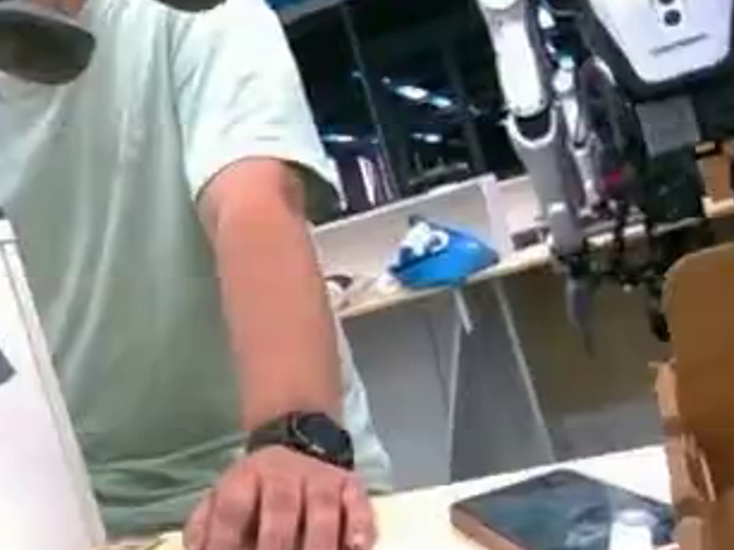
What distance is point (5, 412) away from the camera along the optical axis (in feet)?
2.112

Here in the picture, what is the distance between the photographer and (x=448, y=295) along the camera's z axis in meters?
2.446

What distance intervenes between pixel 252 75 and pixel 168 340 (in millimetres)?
244

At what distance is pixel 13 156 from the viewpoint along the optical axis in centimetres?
91.4

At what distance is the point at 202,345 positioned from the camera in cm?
90.4

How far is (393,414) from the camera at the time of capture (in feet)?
8.034

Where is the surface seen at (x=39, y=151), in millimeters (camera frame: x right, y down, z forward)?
(-295, -111, 906)

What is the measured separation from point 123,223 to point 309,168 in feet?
0.645

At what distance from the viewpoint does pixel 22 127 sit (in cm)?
91.0

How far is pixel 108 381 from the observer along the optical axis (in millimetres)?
917

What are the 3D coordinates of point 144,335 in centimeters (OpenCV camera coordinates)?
(-20.1, 5.4, 90.6)

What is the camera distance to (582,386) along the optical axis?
9.016ft

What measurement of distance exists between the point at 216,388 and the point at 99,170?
0.218m

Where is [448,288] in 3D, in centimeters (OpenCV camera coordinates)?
(17.9, 3.5, 245.5)

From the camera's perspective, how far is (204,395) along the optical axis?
910 mm
